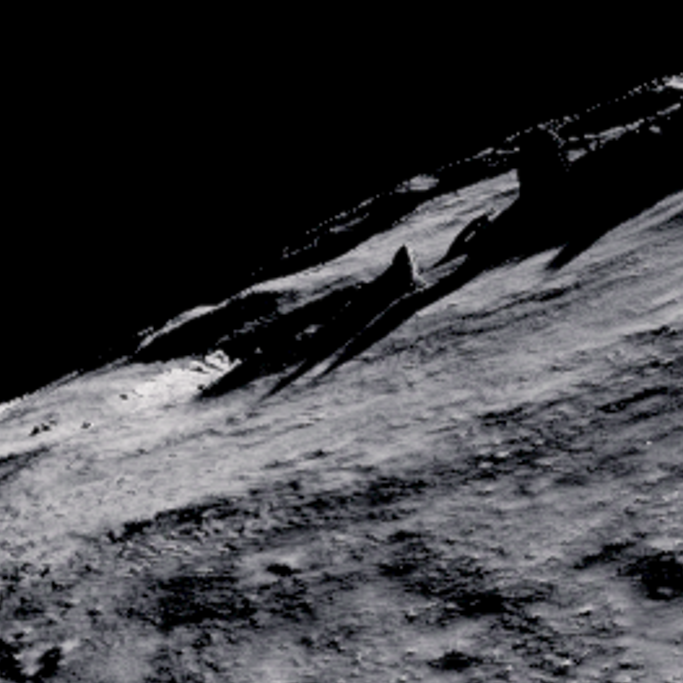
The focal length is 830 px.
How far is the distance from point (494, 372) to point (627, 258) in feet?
30.2

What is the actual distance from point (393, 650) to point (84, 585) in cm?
1041

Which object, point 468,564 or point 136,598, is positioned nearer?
point 468,564

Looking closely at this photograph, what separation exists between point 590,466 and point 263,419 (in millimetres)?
18521

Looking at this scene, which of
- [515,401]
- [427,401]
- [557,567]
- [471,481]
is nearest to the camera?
[557,567]

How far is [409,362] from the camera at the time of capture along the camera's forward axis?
2807 centimetres

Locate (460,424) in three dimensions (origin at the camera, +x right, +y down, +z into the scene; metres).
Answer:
(2.49, 1.78, 17.05)

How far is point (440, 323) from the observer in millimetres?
33548

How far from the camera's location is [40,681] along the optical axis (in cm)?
1332

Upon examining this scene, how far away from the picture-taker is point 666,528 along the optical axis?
8.79 meters

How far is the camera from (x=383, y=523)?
522 inches

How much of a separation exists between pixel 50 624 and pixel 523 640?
11220 millimetres

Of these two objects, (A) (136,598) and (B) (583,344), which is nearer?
(A) (136,598)

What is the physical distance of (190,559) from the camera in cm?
1602

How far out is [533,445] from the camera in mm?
13636

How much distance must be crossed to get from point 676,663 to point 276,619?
6.47 meters

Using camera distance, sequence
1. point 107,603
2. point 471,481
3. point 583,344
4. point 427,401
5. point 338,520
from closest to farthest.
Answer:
point 471,481, point 338,520, point 107,603, point 583,344, point 427,401

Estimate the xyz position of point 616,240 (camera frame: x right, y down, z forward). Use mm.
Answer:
(10456, -3612, 32009)

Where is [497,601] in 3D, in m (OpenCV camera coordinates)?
(1.79, 2.98, 9.05)

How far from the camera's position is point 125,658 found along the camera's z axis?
12685 mm

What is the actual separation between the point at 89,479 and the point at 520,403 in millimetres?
18629

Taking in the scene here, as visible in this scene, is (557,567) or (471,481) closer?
(557,567)

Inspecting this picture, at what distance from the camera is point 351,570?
1194cm
